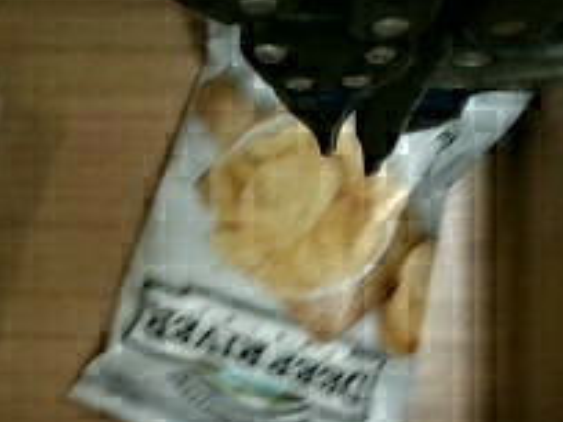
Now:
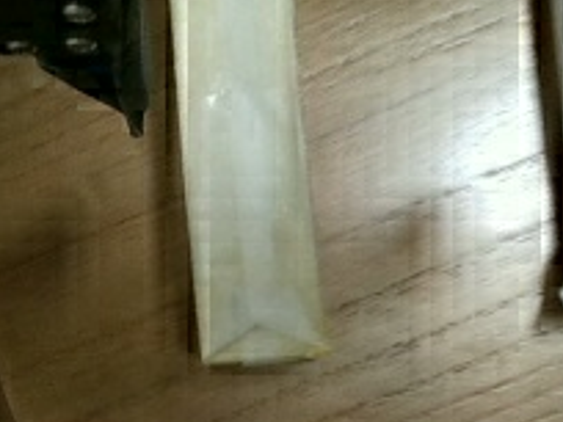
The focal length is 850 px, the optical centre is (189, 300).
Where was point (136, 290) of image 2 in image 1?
out of view
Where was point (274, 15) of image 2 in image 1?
out of view
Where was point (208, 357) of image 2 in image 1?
out of view
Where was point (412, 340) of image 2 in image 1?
out of view
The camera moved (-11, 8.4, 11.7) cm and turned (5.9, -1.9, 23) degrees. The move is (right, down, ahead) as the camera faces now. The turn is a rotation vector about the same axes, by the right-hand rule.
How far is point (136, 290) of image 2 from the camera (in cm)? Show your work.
In image 1: out of view, so can't triangulate
Depth by eye ~ 24.5 cm
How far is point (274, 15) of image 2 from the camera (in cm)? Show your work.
In image 1: out of view, so can't triangulate
Depth by eye ~ 21.6 cm
